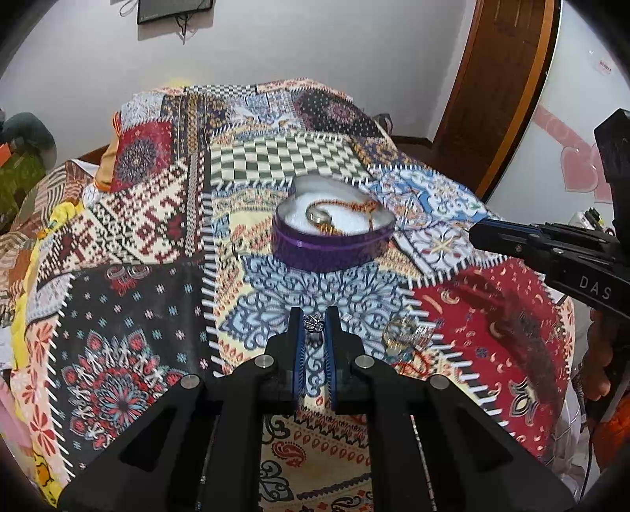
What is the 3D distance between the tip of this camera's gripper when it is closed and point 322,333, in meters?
0.019

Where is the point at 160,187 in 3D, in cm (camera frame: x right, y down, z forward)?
(-17.7, -7.6, 22.6)

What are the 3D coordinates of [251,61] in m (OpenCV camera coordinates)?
(-0.364, -1.090, 1.012)

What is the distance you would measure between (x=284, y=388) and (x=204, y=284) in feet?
0.394

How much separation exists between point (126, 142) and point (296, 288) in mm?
575

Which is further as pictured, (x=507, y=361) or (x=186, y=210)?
(x=186, y=210)

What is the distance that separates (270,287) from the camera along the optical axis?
0.158 meters

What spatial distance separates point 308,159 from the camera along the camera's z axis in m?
0.299

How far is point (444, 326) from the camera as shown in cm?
14.9

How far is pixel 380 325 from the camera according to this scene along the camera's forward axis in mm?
149

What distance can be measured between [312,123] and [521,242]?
24.36 inches

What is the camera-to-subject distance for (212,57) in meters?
0.897

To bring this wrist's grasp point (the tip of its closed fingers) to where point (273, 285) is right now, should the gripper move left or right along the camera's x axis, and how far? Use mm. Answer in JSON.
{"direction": "left", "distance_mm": 28}

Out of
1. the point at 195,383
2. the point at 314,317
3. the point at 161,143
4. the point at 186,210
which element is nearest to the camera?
the point at 195,383

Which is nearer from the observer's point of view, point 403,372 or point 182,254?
point 403,372

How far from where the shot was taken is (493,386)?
100mm

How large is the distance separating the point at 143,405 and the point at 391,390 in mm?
147

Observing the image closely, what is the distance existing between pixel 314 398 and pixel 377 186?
257mm

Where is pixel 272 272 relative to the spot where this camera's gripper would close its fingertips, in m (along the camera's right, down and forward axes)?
(-0.030, -0.021, 0.039)

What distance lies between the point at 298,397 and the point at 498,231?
0.144m

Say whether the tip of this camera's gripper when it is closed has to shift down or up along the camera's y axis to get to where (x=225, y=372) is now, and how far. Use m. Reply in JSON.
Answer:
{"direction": "down", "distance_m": 0.033}

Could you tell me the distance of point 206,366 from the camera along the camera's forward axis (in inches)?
5.14

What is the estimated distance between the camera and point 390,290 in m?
0.170

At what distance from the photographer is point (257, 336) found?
5.28 inches

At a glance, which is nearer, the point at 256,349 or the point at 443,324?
the point at 256,349

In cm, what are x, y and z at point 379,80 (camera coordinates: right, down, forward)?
(46.2, -125.4, 138.3)

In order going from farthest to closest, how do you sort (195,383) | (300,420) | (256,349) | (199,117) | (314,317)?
(199,117) > (314,317) > (256,349) > (300,420) > (195,383)
